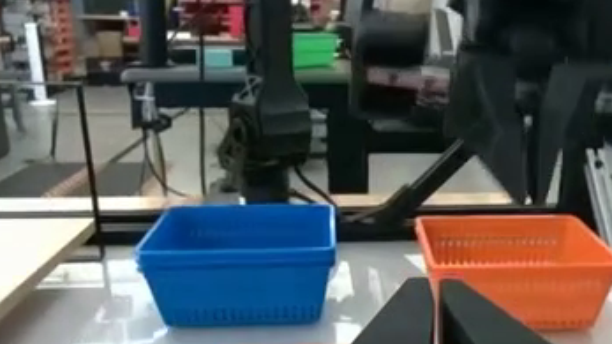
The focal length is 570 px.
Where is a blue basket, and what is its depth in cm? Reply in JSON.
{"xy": [235, 261], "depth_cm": 42.6}
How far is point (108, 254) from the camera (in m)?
0.576
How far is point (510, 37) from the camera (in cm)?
29.1
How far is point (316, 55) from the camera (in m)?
1.081
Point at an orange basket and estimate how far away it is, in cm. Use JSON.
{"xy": [558, 279], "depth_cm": 44.0}
